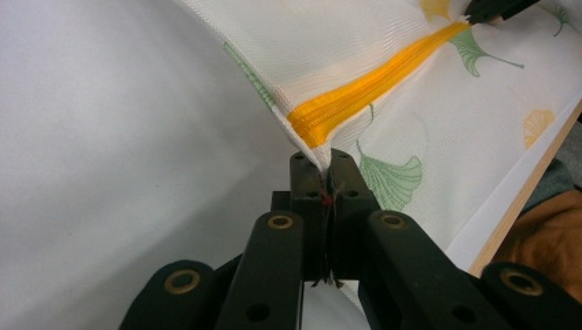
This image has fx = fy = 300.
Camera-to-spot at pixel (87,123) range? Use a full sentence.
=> The depth of the spot at pixel (87,123) is 4.8 inches.
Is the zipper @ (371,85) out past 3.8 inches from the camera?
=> Yes.
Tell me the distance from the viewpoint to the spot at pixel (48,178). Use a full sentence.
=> The scene depth at the spot at pixel (48,178) is 4.3 inches.
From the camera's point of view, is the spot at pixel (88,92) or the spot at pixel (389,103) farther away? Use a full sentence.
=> Between the spot at pixel (88,92) and the spot at pixel (389,103), the one that lies farther from the camera is the spot at pixel (389,103).
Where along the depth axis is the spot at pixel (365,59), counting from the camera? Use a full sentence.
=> Along the camera's viewing axis, the spot at pixel (365,59) is 7.2 inches out.
